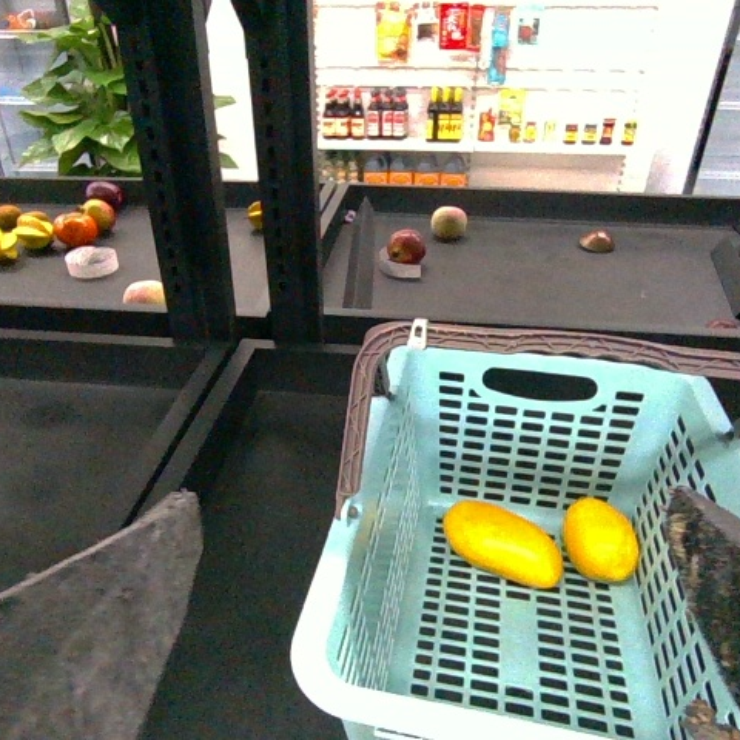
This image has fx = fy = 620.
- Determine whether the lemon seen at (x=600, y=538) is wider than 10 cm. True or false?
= False
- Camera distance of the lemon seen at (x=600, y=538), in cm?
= 57.3
